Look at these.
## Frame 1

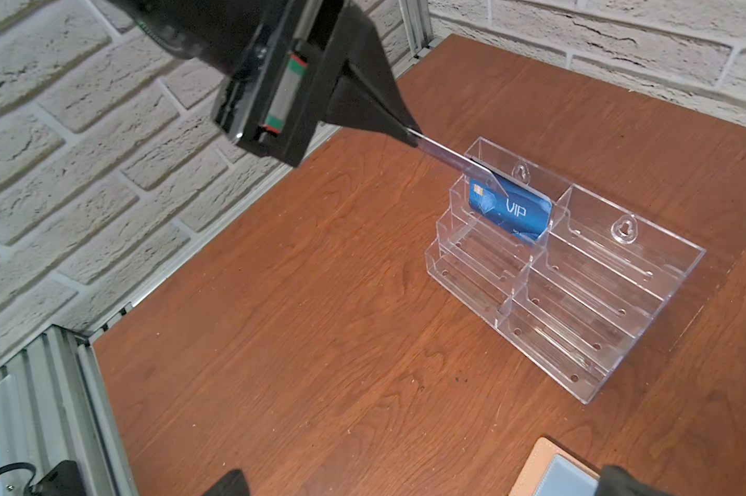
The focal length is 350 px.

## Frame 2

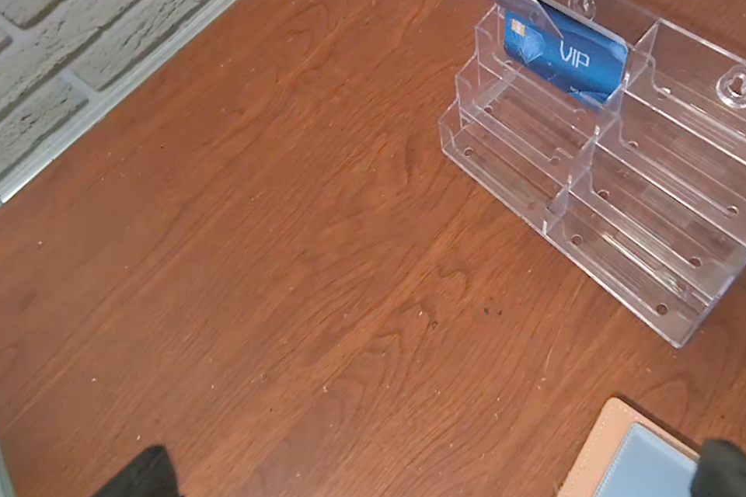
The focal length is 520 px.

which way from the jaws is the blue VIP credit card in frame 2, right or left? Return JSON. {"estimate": "right"}
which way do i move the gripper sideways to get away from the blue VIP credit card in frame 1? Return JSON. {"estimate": "left"}
